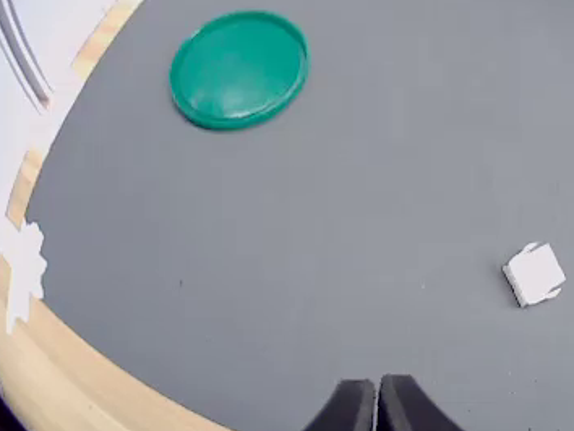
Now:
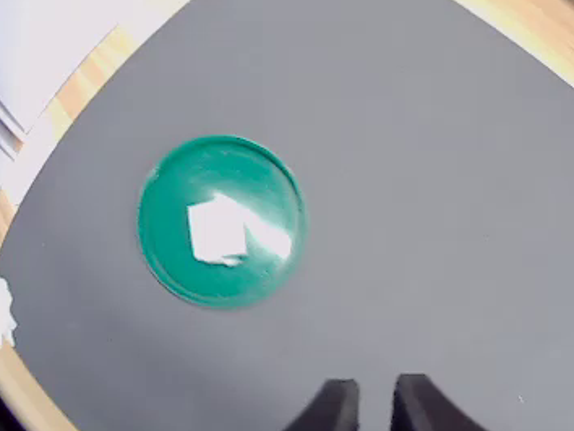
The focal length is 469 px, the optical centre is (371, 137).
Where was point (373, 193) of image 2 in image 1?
[349, 23]
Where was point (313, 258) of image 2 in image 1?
[320, 72]
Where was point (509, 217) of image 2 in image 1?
[459, 16]
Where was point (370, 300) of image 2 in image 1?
[376, 88]
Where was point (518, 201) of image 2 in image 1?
[461, 6]
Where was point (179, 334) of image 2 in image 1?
[221, 173]
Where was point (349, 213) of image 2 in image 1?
[336, 38]
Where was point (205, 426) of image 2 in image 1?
[264, 266]
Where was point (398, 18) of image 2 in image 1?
out of view
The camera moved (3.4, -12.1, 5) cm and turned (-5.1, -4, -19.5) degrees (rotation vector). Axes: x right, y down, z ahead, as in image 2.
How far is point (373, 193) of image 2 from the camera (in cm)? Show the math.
In image 1: (349, 23)
Lens distortion: small
Corrected for the turn = (349, 23) rotated by (5.1, 4, 19.5) degrees = (429, -17)
Parallax in y = -17 − 193 = -210 px
Pixels from centre = -17 − 137 = -154 px
Depth = (focal length × move down − pixels from centre × move ahead) / parallax = (469 × (-12.1) − (-154) × 5) / (-210) = (-5674.9 − (-770)) / (-210) = -4904.9 / (-210) = 23.4 cm
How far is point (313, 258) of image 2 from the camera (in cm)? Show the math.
In image 1: (320, 72)
Lens distortion: small
Corrected for the turn = (320, 72) rotated by (5.1, 4, 19.5) degrees = (384, 22)
Parallax in y = 22 − 258 = -236 px
Pixels from centre = 22 − 137 = -115 px
Depth = (focal length × move down − pixels from centre × move ahead) / parallax = (469 × (-12.1) − (-115) × 5) / (-236) = (-5674.9 − (-575)) / (-236) = -5099.9 / (-236) = 21.6 cm
